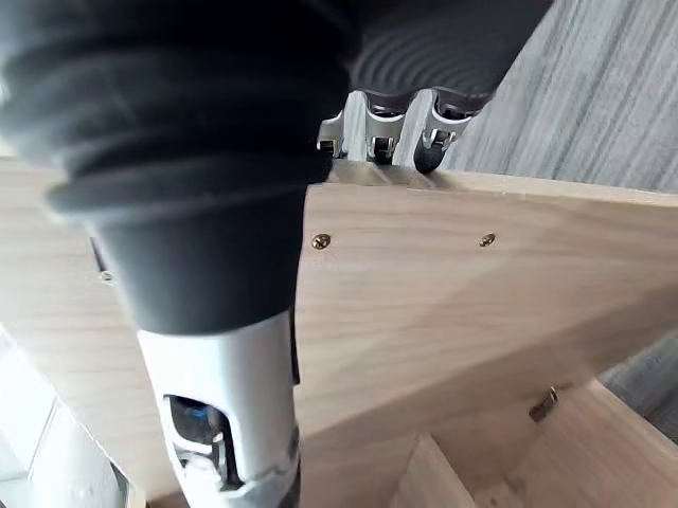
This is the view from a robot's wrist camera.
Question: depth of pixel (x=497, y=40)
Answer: 6.1 centimetres.

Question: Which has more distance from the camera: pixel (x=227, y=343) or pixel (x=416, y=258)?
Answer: Pixel (x=416, y=258).

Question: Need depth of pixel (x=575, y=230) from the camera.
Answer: 21.4 centimetres.

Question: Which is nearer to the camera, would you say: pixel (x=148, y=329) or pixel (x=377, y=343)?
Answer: Pixel (x=148, y=329).

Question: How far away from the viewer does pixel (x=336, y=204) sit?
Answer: 15.2 centimetres.

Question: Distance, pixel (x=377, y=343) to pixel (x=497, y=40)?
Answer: 22.0 centimetres.

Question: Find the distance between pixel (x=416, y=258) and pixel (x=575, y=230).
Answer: 11.6 centimetres.

